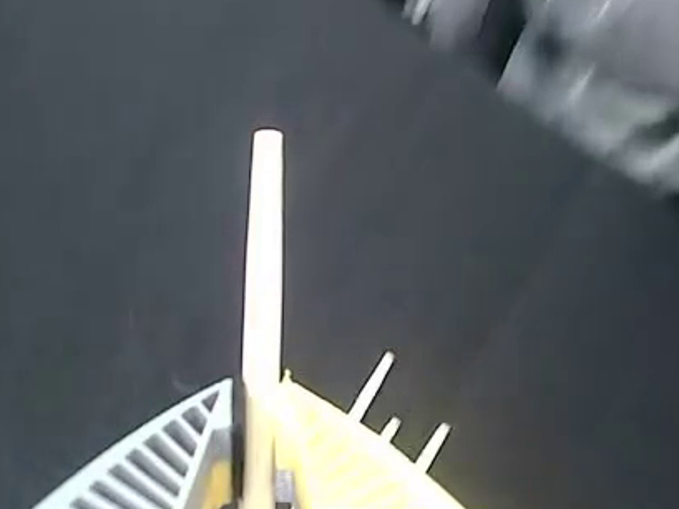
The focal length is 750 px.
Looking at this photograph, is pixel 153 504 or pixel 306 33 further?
pixel 306 33

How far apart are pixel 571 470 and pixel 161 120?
25.0 cm

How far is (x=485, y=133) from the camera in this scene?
401 millimetres

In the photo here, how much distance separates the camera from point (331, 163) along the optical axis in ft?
1.230

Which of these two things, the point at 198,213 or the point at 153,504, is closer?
the point at 153,504

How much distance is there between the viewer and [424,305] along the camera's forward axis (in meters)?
0.358

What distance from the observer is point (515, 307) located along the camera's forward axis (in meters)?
0.368

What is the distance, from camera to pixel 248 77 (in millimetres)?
383

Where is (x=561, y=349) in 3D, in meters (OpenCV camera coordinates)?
(0.105, 0.045, 0.365)

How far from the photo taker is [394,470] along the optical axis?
10.9 cm

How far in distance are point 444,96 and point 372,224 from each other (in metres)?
0.086

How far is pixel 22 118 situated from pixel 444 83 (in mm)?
214

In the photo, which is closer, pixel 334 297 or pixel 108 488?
pixel 108 488

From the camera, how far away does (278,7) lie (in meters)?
0.402

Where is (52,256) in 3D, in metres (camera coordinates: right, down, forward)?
(-0.128, 0.001, 0.327)

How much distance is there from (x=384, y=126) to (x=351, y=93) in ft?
0.081

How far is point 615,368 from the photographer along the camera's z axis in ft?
1.204

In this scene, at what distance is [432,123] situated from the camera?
0.396 meters

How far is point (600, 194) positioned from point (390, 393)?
15.8 cm

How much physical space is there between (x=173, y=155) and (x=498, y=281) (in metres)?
0.168

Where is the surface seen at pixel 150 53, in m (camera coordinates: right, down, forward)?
(-0.095, -0.100, 0.376)
